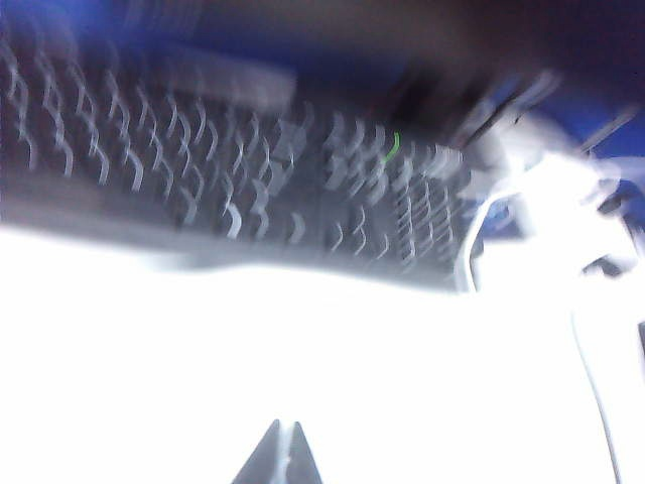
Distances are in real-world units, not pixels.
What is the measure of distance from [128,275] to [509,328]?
0.307 m

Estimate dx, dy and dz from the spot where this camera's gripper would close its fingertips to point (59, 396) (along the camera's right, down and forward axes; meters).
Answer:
(-0.120, 0.035, 0.123)

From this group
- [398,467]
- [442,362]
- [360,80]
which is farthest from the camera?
[360,80]

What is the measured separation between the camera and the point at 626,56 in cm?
35.2

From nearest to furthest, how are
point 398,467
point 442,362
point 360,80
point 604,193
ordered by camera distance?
point 398,467, point 442,362, point 360,80, point 604,193

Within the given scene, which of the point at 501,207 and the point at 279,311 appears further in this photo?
the point at 501,207

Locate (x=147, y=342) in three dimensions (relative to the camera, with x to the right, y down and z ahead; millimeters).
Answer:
(-100, 54, 250)

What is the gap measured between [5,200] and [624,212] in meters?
0.610

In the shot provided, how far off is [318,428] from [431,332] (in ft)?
0.407

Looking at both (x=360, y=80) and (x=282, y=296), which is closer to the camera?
(x=282, y=296)

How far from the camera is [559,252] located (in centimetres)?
47.2

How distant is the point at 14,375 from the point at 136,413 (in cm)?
5.8

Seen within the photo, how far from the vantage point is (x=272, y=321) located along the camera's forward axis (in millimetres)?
292

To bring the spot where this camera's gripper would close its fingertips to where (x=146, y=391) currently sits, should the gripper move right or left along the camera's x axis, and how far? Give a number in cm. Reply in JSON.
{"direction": "left", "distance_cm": 8.6}

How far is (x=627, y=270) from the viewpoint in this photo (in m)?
0.487

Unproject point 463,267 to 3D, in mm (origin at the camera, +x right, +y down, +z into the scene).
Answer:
(102, 19, 354)

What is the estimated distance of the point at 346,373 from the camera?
0.298 meters

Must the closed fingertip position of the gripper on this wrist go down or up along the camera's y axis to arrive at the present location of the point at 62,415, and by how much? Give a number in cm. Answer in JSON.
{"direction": "down", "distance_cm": 4.3}

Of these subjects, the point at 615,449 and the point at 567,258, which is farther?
the point at 567,258

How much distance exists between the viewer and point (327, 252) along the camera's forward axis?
30.9cm

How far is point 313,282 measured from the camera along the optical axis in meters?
0.321

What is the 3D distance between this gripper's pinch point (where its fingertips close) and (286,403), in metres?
0.184

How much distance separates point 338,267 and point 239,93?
147 mm

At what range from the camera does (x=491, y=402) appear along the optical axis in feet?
1.135

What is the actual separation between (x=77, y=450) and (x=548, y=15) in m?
0.364

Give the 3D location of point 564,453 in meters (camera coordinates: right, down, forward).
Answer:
(0.182, 0.164, 0.358)

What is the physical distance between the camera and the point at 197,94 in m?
0.316
